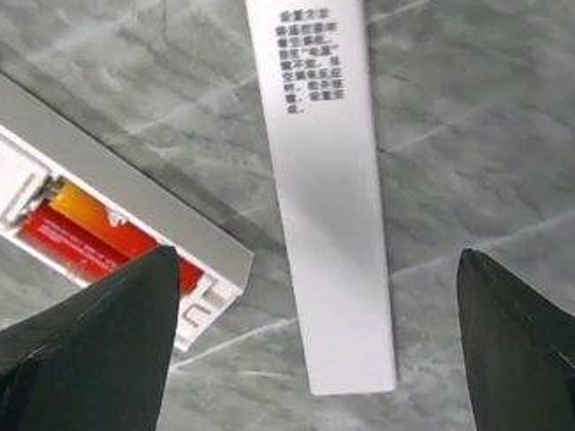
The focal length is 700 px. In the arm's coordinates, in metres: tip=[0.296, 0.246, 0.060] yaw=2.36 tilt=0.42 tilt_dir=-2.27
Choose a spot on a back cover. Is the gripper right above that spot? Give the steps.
Back cover: at (324, 141)
Spot straight below the gripper: (327, 171)
Gap right in the picture ≈ -0.001 m
Gap up in the picture ≈ 0.009 m
Picture right, in the arm's axes = (cos(yaw), sin(yaw)) = (cos(2.36), sin(2.36)) = (-0.710, 0.704)
Picture up, in the arm's axes = (-sin(yaw), cos(yaw)) = (-0.704, -0.710)
Move = gap right × picture right + gap up × picture up = -0.001 × (-0.710, 0.704) + 0.009 × (-0.704, -0.710) = (-0.006, -0.007) m
Target = tip + move = (0.296, 0.246) + (-0.006, -0.007) = (0.290, 0.239) m
Distance to move = √((-0.006)² + (-0.007)²) = 0.009 m
Lined up (within 0.02 m)? 0.009 < 0.02, so yes
